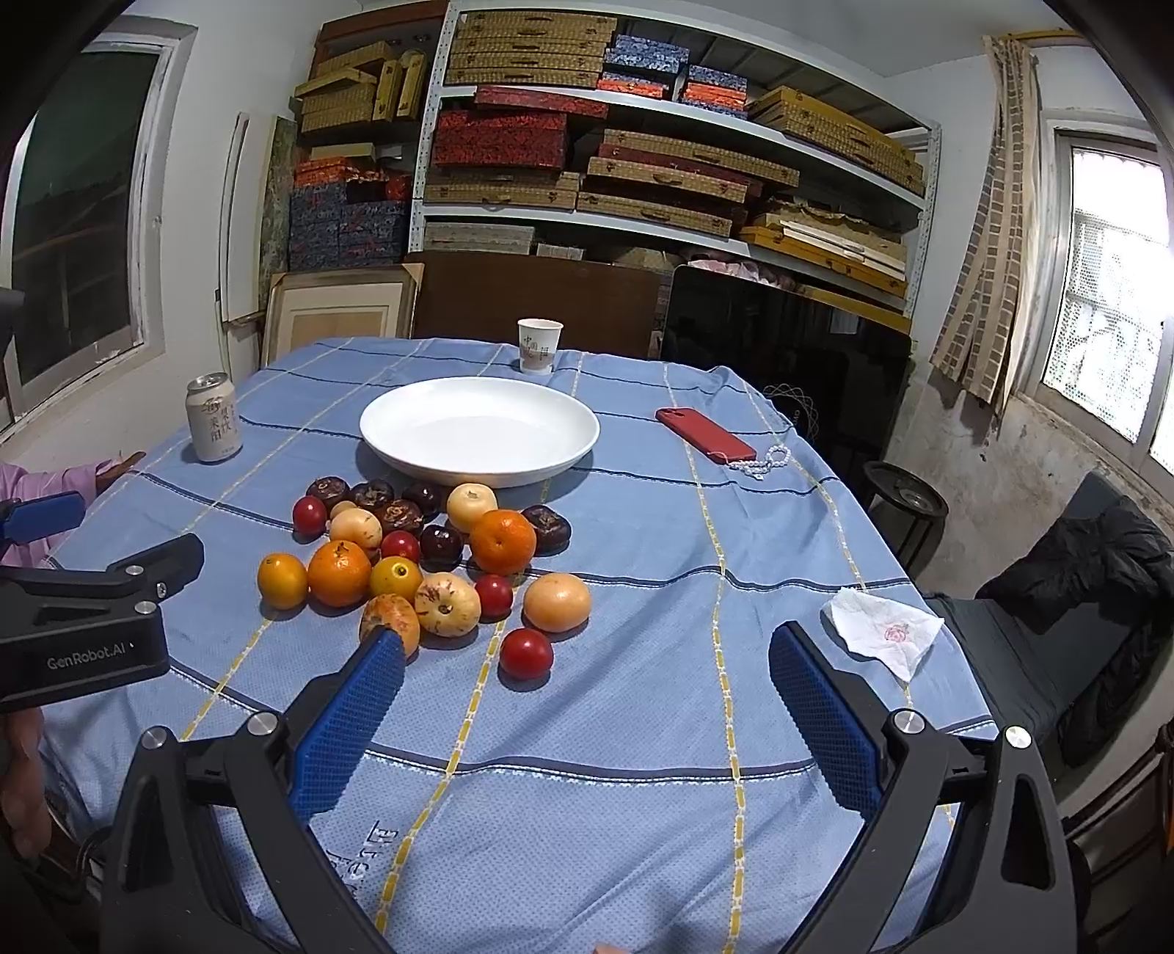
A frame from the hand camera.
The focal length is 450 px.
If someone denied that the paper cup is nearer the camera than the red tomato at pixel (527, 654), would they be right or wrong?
right
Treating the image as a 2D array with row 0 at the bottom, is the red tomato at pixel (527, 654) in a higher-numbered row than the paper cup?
no
